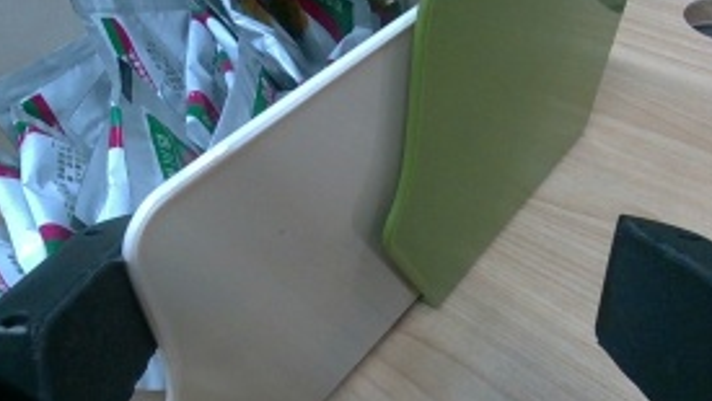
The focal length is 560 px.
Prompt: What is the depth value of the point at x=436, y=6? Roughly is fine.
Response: approximately 0.10 m

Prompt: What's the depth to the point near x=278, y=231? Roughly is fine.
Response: approximately 0.10 m

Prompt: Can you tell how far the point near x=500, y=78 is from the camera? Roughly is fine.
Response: approximately 0.15 m

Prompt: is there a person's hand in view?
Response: No, there's no hand in view.

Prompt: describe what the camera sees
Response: Two black gripper fingers are around a white panel and a green panel standing on a light wood surface, with a bunch of shiny printed packets behind the white one.

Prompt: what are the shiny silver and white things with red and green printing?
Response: They're small wrapped packets.

